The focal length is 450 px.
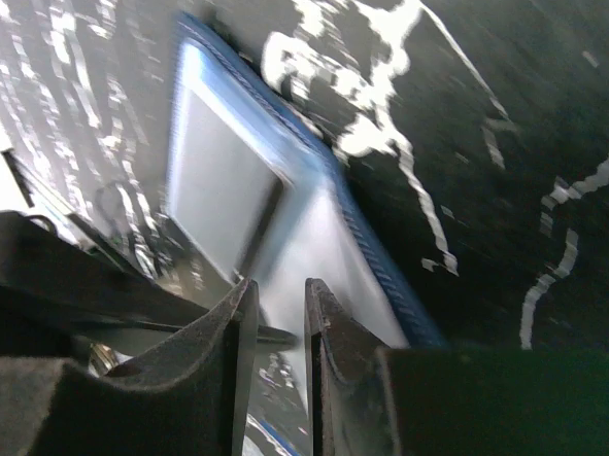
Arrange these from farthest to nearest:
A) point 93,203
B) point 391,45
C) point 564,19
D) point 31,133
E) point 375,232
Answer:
point 31,133 → point 93,203 → point 375,232 → point 391,45 → point 564,19

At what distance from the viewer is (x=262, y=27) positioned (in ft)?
0.471

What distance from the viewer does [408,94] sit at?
0.115 m

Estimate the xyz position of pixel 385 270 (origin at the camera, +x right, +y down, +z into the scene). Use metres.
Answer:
(0.027, 0.014, 0.147)

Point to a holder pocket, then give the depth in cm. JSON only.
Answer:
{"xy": [316, 218], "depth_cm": 16.4}

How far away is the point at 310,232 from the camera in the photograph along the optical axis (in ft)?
0.558

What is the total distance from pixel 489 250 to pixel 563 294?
0.066 ft

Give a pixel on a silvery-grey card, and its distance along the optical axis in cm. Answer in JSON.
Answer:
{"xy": [220, 188], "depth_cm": 20.6}

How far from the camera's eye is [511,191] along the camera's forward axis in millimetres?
107

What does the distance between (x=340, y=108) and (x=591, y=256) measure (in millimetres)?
77

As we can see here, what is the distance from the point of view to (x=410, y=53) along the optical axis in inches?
4.31

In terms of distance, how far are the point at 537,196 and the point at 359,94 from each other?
0.179ft

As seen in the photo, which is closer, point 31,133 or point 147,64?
point 147,64

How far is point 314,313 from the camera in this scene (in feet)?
0.372

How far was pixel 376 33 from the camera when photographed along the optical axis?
0.114m

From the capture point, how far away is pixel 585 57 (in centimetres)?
8.4

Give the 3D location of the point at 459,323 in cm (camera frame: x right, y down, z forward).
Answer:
(4.8, 3.0, 13.9)

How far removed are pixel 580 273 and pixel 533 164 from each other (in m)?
0.028

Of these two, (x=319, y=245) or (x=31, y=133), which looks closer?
(x=319, y=245)
